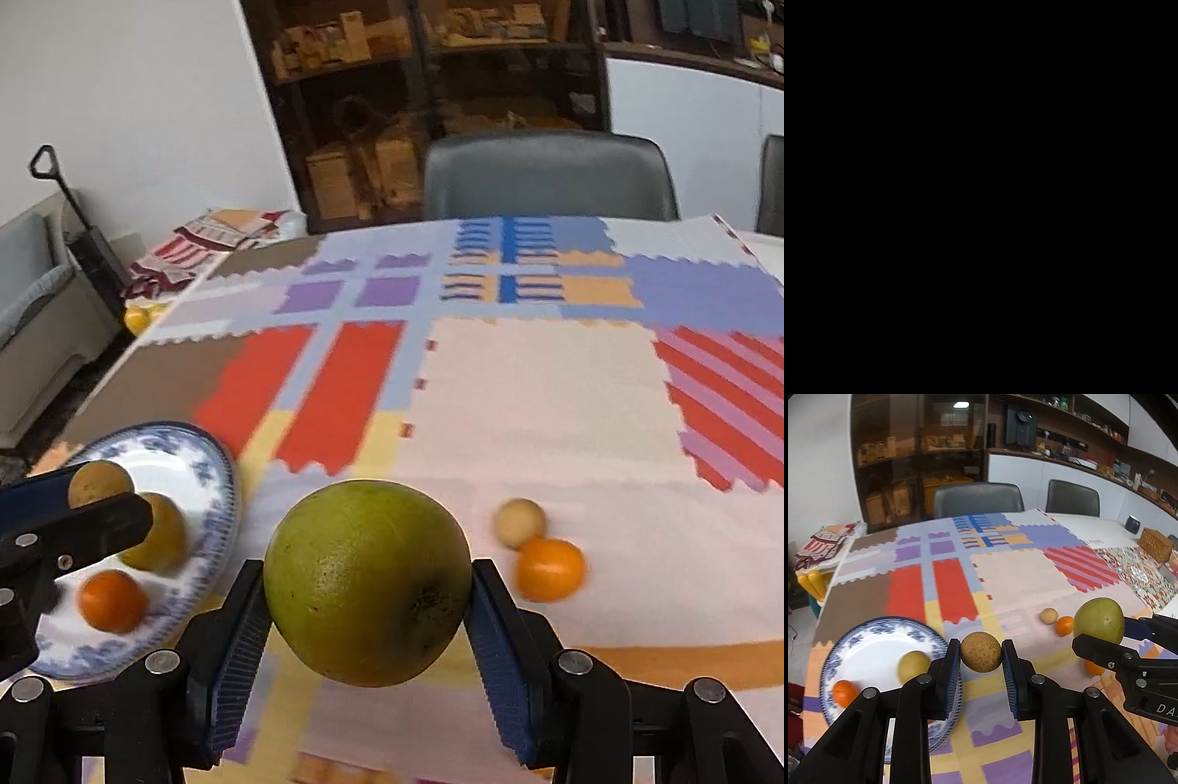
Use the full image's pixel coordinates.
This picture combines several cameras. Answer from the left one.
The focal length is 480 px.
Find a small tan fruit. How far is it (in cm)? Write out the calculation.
Location: (521, 521)
Edges: (494, 534), (543, 511)
Size in the image = √((543 − 494)² + (534 − 511)²) = 54 px
True size ≈ 2.7 cm
Distance from the camera = focal length × true size / size in the image = 480 × 2.7 / 54 = 24.0 cm
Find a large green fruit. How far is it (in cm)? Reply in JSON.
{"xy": [366, 583], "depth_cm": 9.0}
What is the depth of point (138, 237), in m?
1.75
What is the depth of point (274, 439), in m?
0.34
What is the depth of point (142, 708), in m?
0.06
